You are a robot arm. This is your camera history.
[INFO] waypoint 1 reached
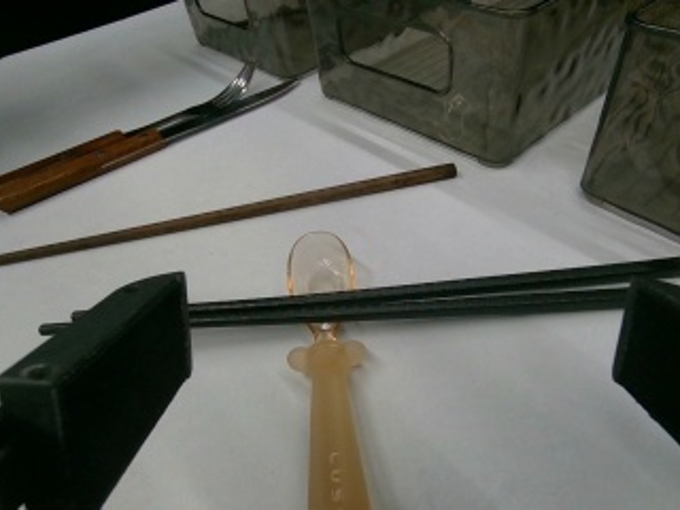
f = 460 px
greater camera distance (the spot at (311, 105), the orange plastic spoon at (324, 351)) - the spot at (311, 105)
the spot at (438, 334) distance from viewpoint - 17.1 centimeters
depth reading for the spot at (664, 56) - 16.0 centimeters
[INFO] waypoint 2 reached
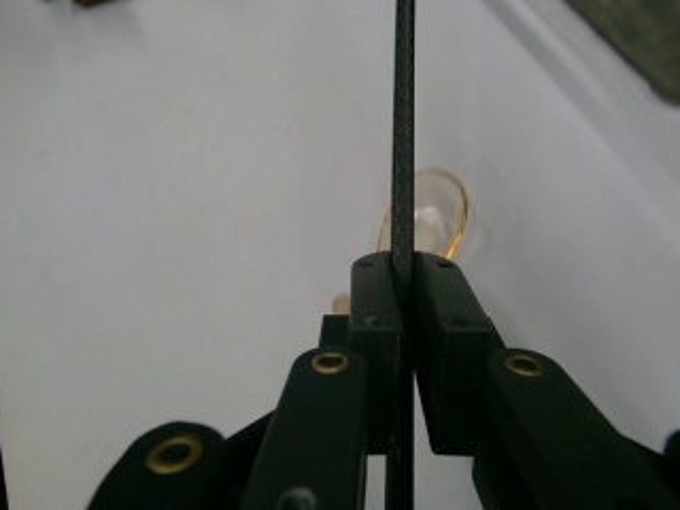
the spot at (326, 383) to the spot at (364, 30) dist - 18.4 centimeters
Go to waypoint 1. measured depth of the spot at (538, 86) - 21.6 centimeters
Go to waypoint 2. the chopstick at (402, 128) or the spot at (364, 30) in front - the chopstick at (402, 128)
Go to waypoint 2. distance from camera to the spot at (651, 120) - 17.0 centimeters
